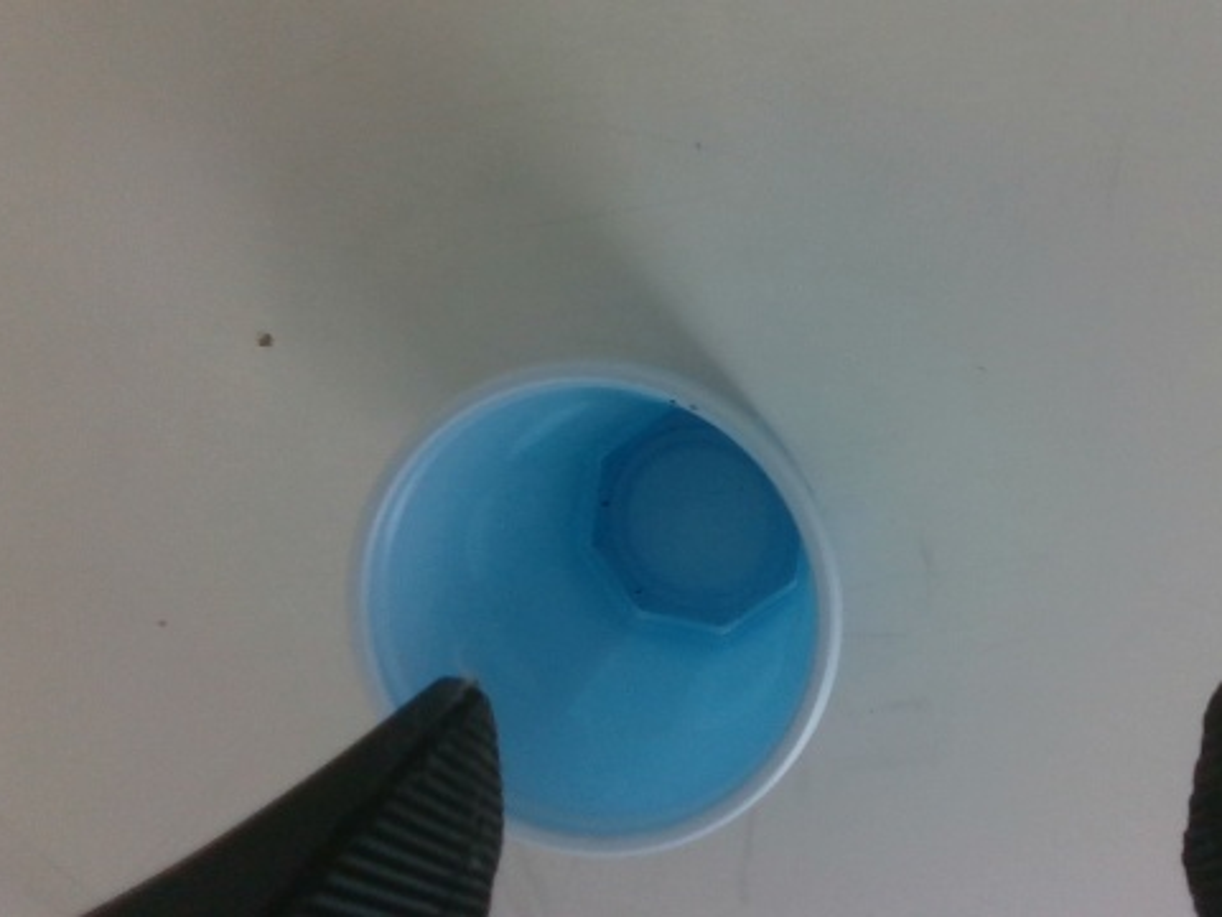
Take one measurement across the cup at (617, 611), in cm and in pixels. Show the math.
True size ≈ 8.4 cm
Edge pixels: (441, 428), (778, 778)
Size in pixels = √((778 − 441)² + (778 − 428)²) = 486 px
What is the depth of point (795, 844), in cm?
25.0
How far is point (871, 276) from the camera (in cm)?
23.4
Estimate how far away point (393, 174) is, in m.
0.245
